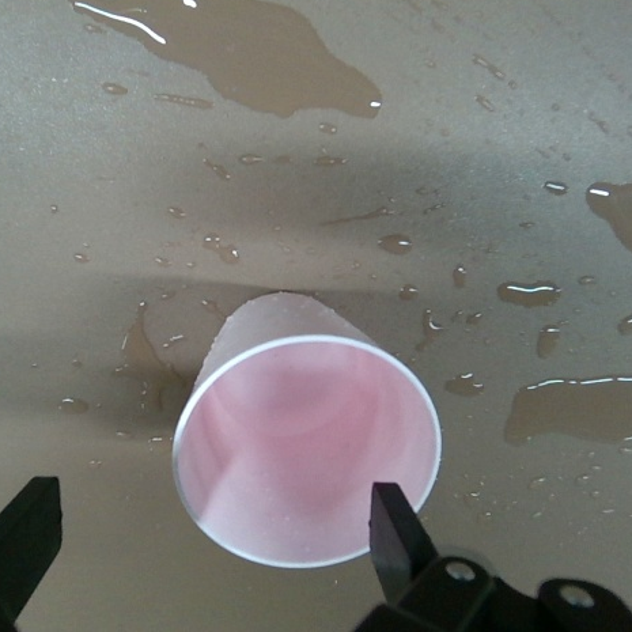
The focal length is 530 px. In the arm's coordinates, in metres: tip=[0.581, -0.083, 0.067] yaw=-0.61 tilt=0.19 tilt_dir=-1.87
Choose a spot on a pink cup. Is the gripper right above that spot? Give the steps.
Pink cup: at (302, 415)
Going straight down, the gripper lands at: (217, 509)
Gap right in the image ≈ 0.037 m
Gap up in the image ≈ -0.002 m
Image right, in the arm's axes = (cos(yaw), sin(yaw)) = (cos(-0.61), sin(-0.61)) = (0.820, -0.573)
Image up, in the arm's axes = (-sin(yaw), cos(yaw)) = (0.573, 0.820)
Move = gap right * image right + gap up * image up = 0.037 * (0.820, -0.573) + (-0.002) * (0.573, 0.820) = (0.029, -0.023) m
New position = tip + move = (0.581, -0.083) + (0.029, -0.023) = (0.610, -0.106) m
Length of the move = sqrt(0.029^2 + (-0.023)^2) = 0.037 m
Lined up (within 0.02 m)? 0.037 >= 0.02, so no
